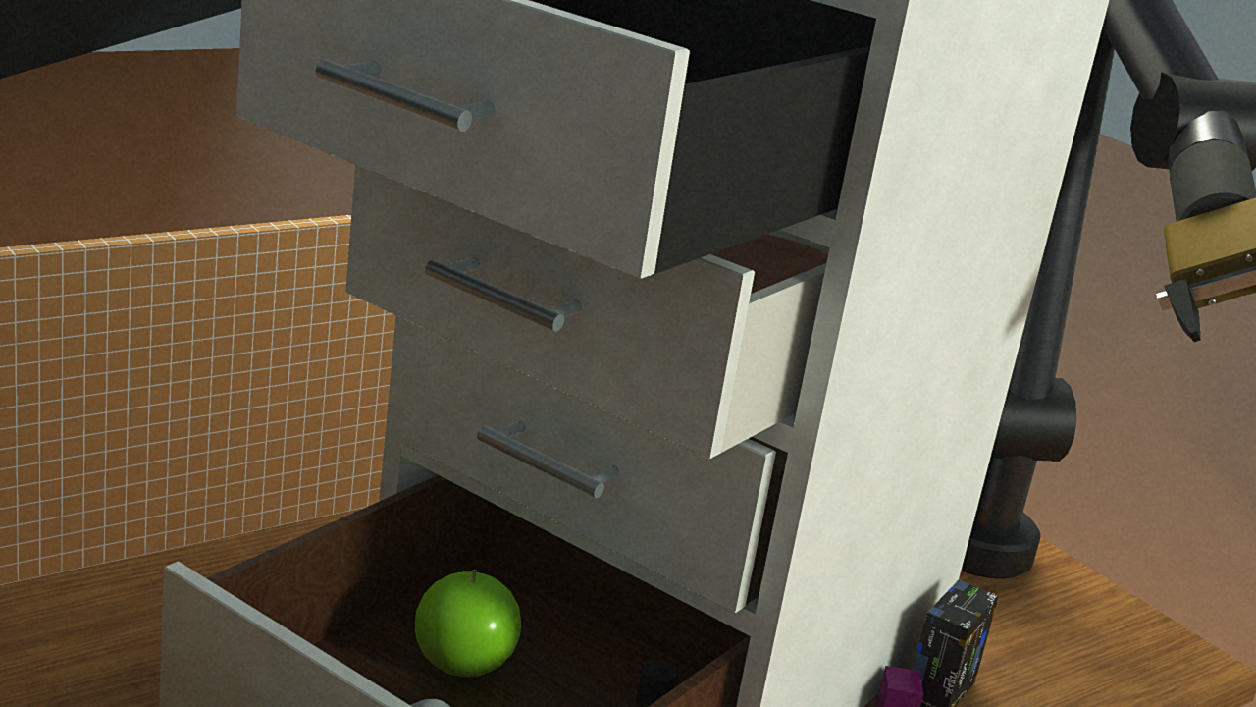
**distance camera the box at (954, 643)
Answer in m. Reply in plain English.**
From the lens, the box at (954, 643) is about 1.23 m away.

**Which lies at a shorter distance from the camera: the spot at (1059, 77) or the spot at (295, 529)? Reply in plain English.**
Looking at the spot at (1059, 77) and the spot at (295, 529), the camera sits closer to the spot at (1059, 77).

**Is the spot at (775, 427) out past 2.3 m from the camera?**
no

